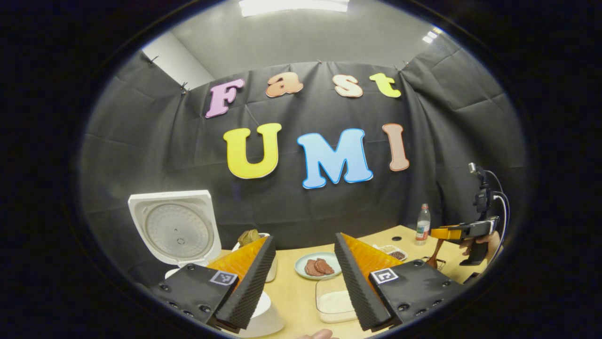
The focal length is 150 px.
Of the surface at (277, 149) and the surface at (367, 247), nearest the camera position is the surface at (367, 247).
The camera is separated from the surface at (318, 207) by 766 mm.
The surface at (308, 161) sits 769 mm from the camera.
The camera depth at the surface at (377, 129) is 771 mm.
Taking depth into account, the surface at (377, 129) and the surface at (217, 272) are 937 mm apart.
